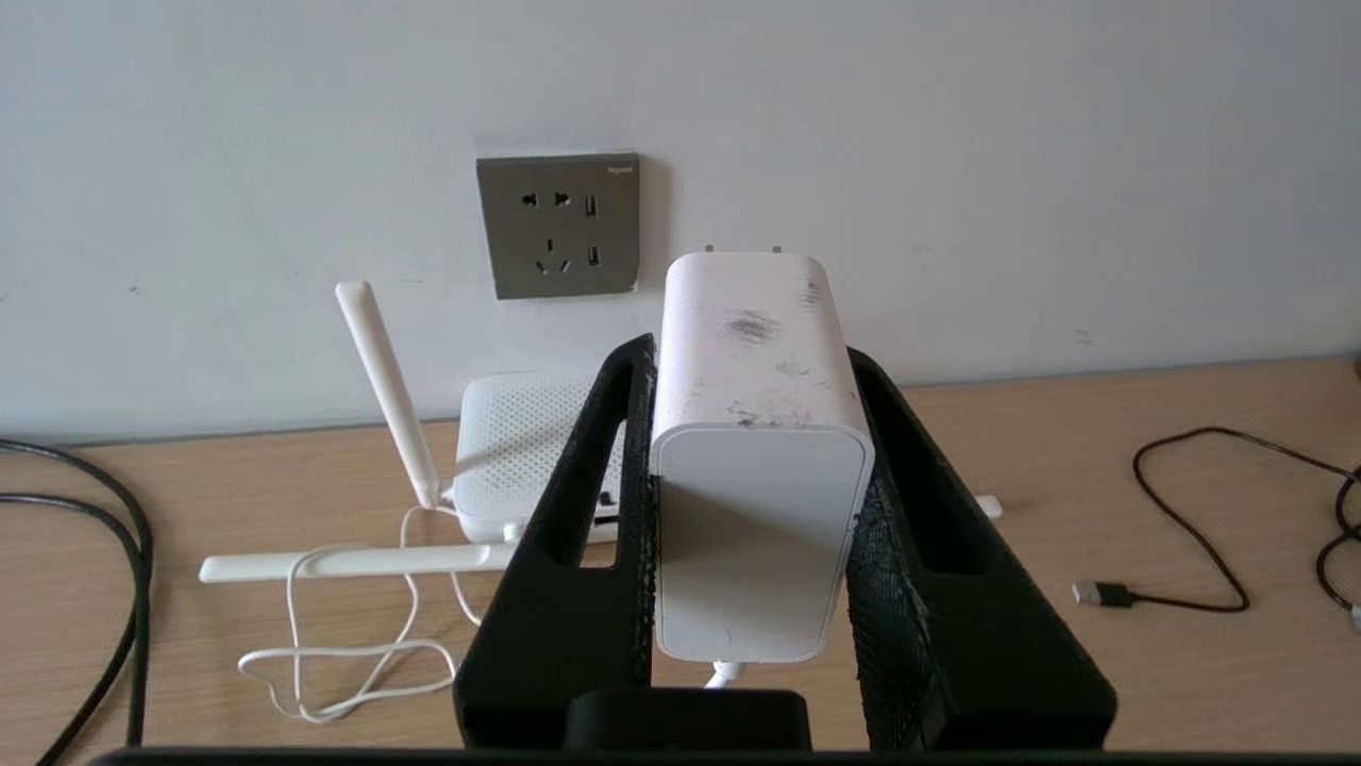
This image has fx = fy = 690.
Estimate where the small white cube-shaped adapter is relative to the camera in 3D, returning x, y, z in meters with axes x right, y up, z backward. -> 0.011, -0.007, -0.092
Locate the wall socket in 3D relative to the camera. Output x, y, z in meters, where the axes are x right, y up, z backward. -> -0.065, 0.105, -0.373
